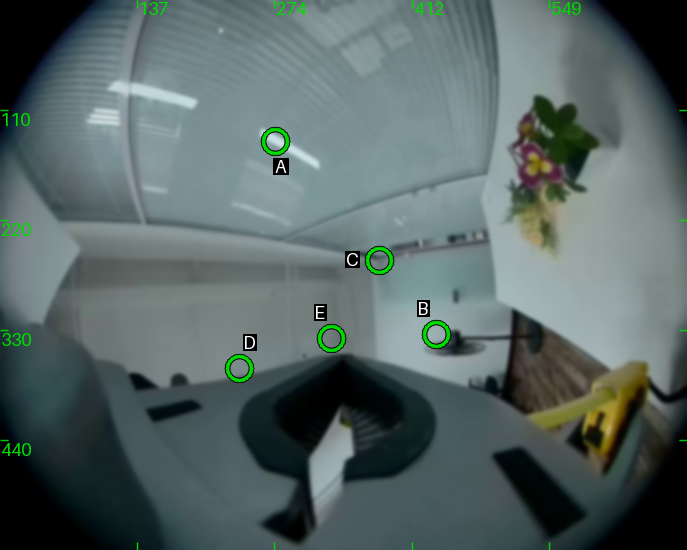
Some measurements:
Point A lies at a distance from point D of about 2.56 m.
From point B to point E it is 2.13 m.
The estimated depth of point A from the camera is 0.41 m.
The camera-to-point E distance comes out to 3.44 m.
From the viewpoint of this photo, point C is 3.04 m away.
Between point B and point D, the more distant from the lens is point B.
